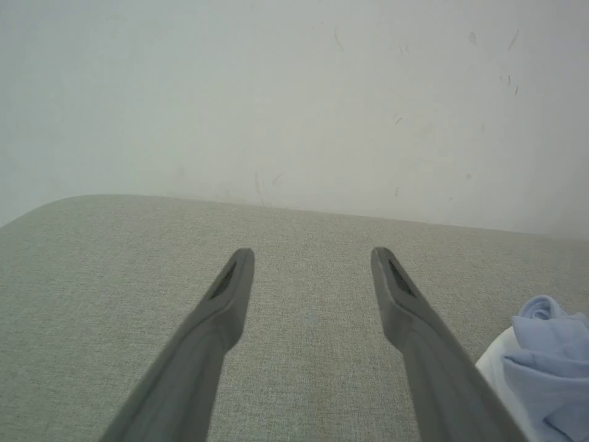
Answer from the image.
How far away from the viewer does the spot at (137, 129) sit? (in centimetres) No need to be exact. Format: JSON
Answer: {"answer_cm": 57}
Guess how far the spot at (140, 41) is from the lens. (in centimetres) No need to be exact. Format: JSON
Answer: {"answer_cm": 48}
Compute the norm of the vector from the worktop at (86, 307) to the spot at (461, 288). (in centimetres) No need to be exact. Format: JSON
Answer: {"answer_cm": 33}
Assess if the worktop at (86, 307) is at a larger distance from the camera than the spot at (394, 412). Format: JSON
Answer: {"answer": true}
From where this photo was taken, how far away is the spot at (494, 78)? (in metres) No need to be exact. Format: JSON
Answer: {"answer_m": 0.44}
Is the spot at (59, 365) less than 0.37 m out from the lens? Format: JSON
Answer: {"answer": true}
